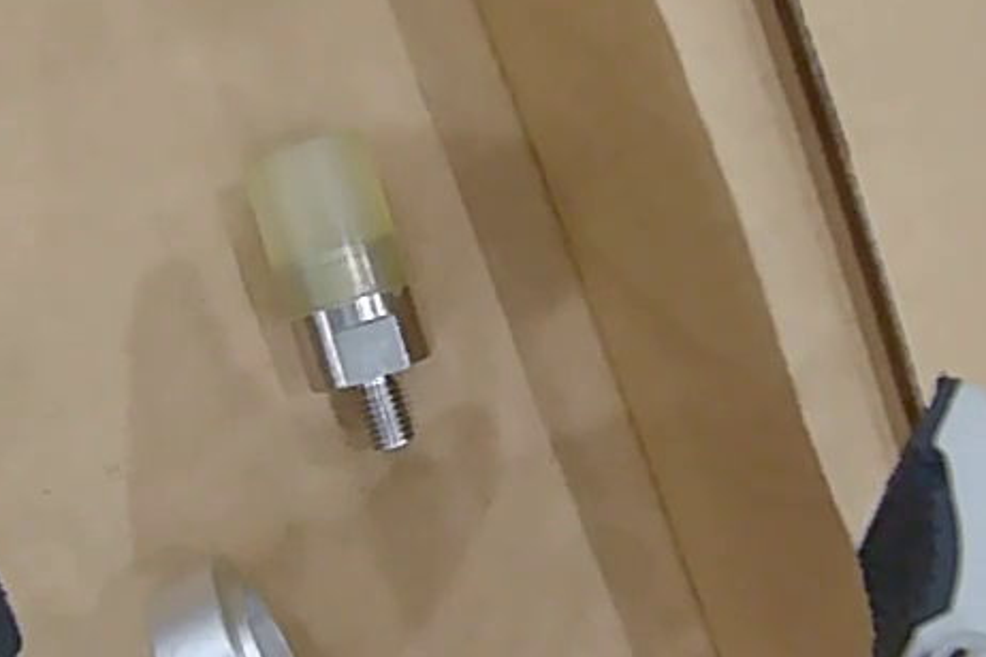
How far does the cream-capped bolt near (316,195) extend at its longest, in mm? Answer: 62 mm
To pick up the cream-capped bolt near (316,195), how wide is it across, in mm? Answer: 22 mm
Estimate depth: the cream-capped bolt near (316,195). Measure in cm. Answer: 19.2 cm
